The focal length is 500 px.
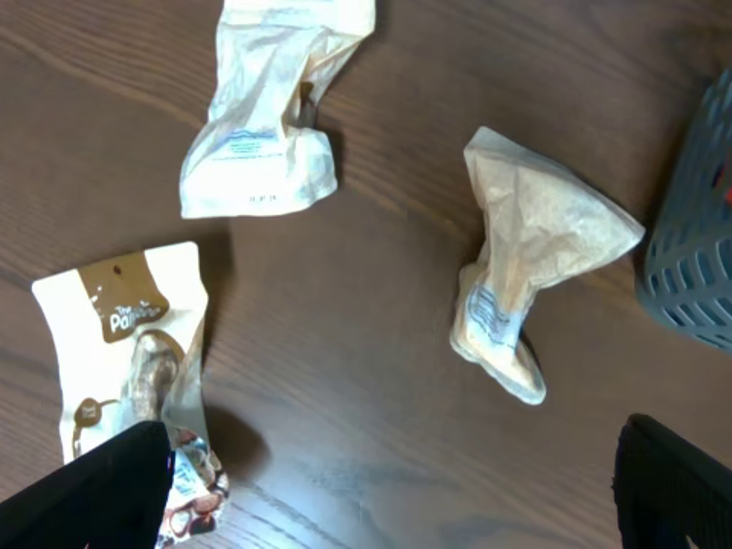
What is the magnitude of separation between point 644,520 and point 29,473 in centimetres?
45.0

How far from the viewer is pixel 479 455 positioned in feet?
1.25

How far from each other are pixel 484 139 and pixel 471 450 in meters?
0.26

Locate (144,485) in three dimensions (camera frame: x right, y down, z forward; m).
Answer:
(-0.038, 0.037, 0.085)

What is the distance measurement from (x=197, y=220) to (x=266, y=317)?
0.343 ft

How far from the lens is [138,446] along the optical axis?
0.273ft

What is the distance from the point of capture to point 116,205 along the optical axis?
16.83 inches

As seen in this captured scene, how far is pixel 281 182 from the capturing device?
14.92 inches

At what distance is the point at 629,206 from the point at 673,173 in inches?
1.78

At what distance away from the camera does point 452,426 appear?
0.39m

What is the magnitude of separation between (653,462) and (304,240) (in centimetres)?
35.6

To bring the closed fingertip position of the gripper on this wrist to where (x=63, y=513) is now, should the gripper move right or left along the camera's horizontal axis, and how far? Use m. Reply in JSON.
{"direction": "left", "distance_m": 0.038}

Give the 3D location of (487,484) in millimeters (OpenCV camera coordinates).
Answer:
(92, 160, 377)

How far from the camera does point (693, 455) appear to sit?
3.04 inches

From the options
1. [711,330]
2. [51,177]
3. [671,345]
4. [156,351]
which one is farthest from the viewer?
[51,177]

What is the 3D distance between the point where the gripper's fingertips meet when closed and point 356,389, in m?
0.30

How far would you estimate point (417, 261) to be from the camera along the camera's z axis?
412mm

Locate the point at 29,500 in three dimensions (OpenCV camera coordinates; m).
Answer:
(-0.044, 0.029, 0.063)

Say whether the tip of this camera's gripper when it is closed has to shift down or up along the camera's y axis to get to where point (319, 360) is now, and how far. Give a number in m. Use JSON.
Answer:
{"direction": "down", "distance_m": 0.035}

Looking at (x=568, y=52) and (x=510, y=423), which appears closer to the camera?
(x=510, y=423)

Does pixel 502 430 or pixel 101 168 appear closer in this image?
pixel 502 430

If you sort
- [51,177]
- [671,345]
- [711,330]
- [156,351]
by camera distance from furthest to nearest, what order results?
[51,177]
[671,345]
[156,351]
[711,330]

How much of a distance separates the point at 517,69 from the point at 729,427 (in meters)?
0.34

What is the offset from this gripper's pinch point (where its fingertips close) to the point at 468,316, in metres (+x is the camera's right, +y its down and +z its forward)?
(0.072, -0.005, 0.246)

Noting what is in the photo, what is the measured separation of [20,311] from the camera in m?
0.41

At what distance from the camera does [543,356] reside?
0.40 metres

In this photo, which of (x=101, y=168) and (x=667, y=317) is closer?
(x=667, y=317)
